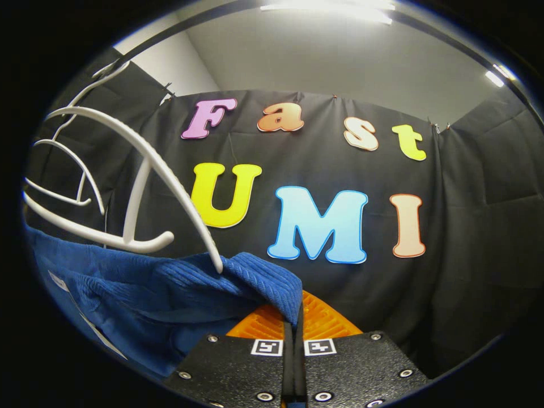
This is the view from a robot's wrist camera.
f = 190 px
Comparing the surface at 318,188 with the surface at 268,113, the nearer to the camera is the surface at 318,188.
Comparing the surface at 336,302 with the surface at 274,141, the nearer to the camera is the surface at 336,302.
Comparing the surface at 396,142 with the surface at 298,101, the nearer to the camera is the surface at 396,142.
The depth of the surface at 364,121 is 75.6cm.
The surface at 298,101 and the surface at 274,141 sit about 35.0cm from each other.
A string stretched from the surface at 364,121 to the surface at 396,142 would measure 20.5cm.
